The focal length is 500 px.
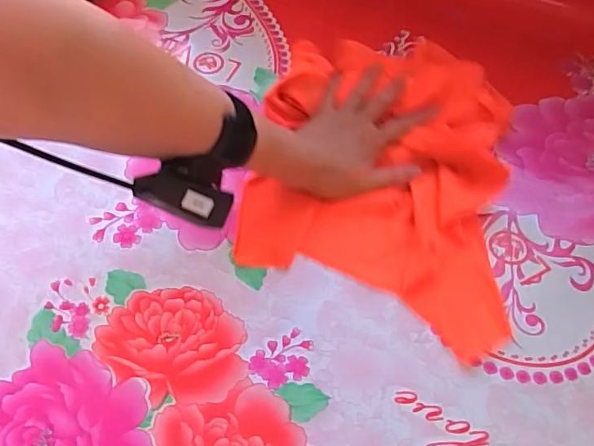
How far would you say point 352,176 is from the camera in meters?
0.464

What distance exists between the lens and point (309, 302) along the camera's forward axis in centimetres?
43.5

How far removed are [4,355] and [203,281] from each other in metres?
0.176

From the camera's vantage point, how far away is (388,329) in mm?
418

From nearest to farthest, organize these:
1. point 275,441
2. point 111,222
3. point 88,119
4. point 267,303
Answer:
point 88,119 < point 275,441 < point 267,303 < point 111,222

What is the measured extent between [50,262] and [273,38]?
0.350 m

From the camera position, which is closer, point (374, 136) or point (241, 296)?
point (241, 296)

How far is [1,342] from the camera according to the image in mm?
436

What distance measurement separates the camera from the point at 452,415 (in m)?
0.383

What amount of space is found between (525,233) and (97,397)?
392mm

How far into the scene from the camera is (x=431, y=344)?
1.348ft

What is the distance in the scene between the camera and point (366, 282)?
440 millimetres

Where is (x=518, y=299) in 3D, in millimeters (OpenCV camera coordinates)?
(188, 65, 425)

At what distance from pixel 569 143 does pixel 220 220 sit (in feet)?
1.158

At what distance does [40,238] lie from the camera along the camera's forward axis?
1.587ft

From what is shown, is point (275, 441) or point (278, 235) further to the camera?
point (278, 235)

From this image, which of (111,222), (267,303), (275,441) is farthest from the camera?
(111,222)

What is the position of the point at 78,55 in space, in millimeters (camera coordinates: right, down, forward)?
(-110, -85, 256)

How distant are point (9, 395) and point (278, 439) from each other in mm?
222

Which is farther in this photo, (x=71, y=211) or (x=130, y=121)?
(x=71, y=211)

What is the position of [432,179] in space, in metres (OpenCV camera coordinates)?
(0.126, -0.041, 0.470)

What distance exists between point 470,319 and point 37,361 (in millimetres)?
364

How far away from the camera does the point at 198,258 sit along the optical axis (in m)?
0.464
